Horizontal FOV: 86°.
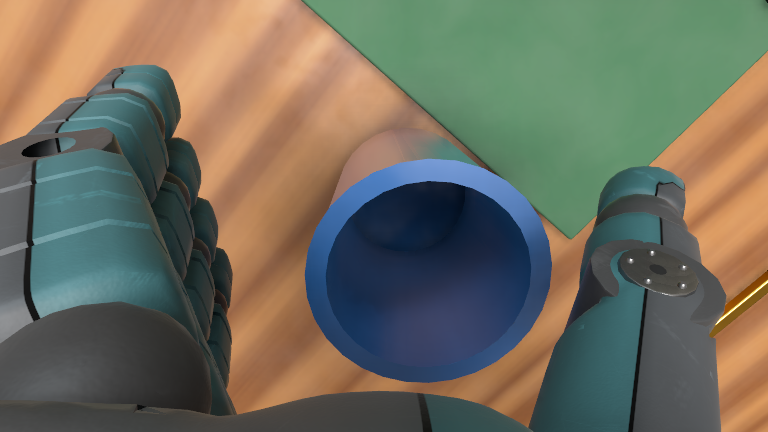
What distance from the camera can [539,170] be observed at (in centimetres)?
27.8

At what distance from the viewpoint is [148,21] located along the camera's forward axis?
9.83 inches

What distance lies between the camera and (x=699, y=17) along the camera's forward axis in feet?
0.82

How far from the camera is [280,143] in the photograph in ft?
0.90

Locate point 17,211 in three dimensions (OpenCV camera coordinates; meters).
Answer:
(-0.058, -0.001, 0.065)

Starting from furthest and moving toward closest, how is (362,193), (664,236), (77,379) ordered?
(362,193) > (664,236) > (77,379)

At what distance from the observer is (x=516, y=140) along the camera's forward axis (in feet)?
0.89

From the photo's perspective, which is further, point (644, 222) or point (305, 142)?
point (305, 142)

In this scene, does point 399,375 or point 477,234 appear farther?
point 477,234

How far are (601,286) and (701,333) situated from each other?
2.2 centimetres

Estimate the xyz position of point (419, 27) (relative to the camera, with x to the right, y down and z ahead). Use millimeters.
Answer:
(21, -114, 249)

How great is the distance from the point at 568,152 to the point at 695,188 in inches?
3.93

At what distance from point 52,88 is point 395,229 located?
9.32 inches

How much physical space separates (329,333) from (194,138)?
0.18m

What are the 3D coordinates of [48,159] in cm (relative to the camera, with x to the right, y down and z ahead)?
(-6.5, -1.1, 8.0)

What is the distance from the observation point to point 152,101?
0.13 meters

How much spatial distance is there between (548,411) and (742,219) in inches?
12.26

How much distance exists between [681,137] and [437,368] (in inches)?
9.38

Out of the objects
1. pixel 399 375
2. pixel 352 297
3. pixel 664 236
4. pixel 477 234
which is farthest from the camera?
pixel 477 234

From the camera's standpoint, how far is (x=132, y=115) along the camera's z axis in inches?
4.26

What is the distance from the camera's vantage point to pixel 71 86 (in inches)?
10.25

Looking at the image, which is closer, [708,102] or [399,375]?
[399,375]

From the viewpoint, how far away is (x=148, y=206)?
8.0 centimetres
